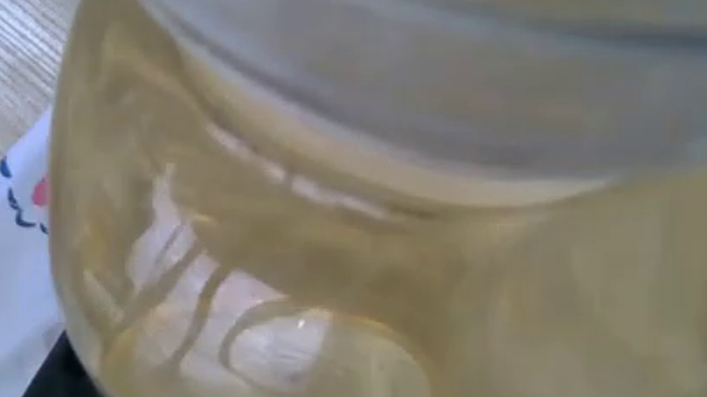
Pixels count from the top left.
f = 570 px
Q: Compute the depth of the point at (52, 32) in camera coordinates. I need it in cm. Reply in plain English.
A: The point at (52, 32) is at a depth of 25.3 cm.
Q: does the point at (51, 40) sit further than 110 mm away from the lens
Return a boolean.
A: true
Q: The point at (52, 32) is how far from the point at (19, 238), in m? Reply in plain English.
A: The point at (19, 238) and the point at (52, 32) sit about 0.148 m from each other.
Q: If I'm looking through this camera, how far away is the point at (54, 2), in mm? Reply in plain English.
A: The distance from the camera to the point at (54, 2) is 260 mm.
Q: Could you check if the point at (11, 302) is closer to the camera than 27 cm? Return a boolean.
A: true
